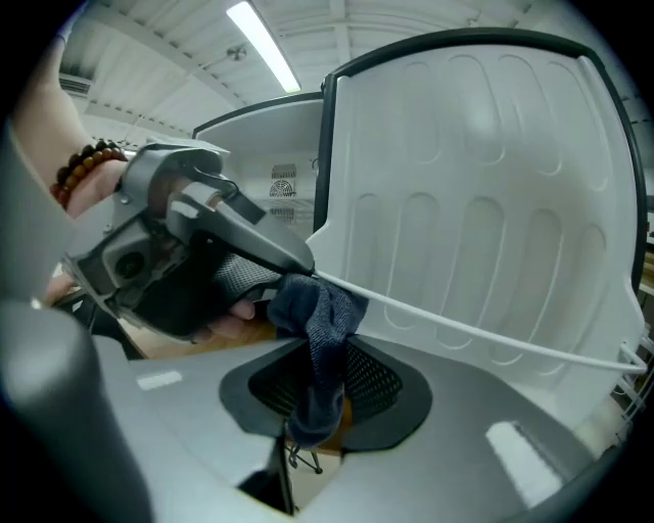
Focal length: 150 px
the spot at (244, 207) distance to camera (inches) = 4
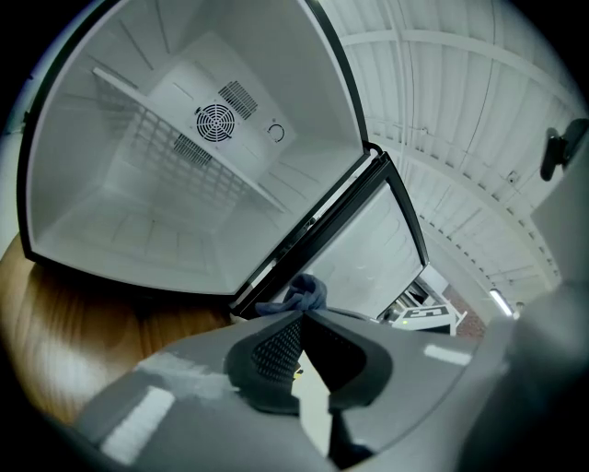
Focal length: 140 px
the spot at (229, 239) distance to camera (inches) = 13
